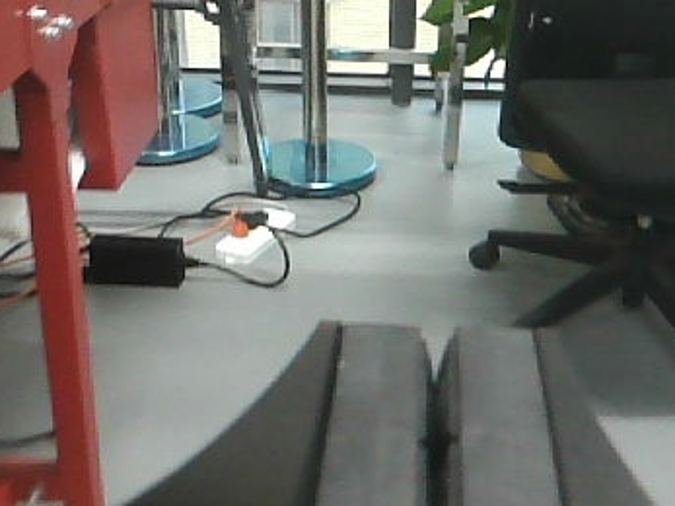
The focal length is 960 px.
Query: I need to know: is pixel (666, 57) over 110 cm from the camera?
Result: Yes.
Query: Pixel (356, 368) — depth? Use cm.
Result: About 10.8 cm.
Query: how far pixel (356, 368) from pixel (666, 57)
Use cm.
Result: I get 191.9 cm.
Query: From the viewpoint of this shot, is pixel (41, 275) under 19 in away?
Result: No.
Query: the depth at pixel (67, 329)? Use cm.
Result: The camera is 106.3 cm from pixel (67, 329).
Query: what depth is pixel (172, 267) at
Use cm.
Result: Close to 196.1 cm.
